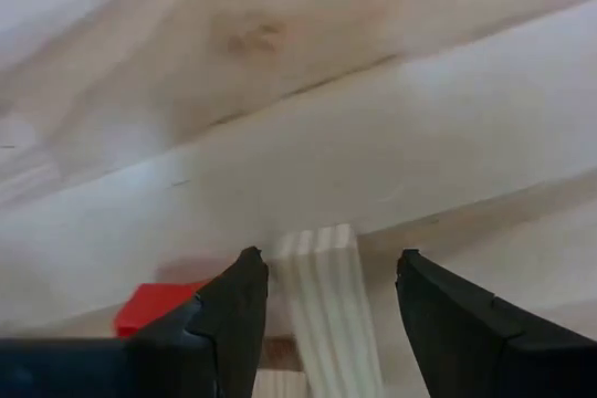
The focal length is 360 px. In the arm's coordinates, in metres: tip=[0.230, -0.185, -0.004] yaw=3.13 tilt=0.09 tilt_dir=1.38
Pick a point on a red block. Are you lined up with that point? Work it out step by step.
Red block: at (158, 297)
Spot straight below the gripper: (333, 265)
Offset right in the image ≈ -0.054 m
Offset up in the image ≈ -0.011 m
Image right, in the arm's axes = (cos(yaw), sin(yaw)) = (cos(3.13), sin(3.13)) = (-1.000, 0.012)
Image up, in the arm's axes = (-sin(yaw), cos(yaw)) = (-0.012, -1.000)
Move = offset right * image right + offset up * image up = -0.054 * (-1.000, 0.012) + (-0.011) * (-0.012, -1.000) = (0.054, 0.010) m
Goal = tip + move = (0.230, -0.185) + (0.054, 0.010) = (0.284, -0.175) m
Length of the move = sqrt(0.054^2 + 0.010^2) = 0.055 m
Lined up (within 0.02 m)? 0.055 >= 0.02, so no
